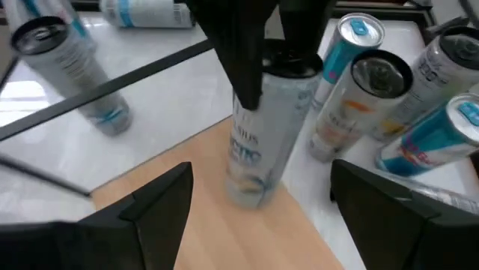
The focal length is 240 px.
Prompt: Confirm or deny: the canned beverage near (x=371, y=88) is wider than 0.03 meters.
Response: Yes.

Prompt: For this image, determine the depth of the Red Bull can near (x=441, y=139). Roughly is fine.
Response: Estimated at 0.23 meters.

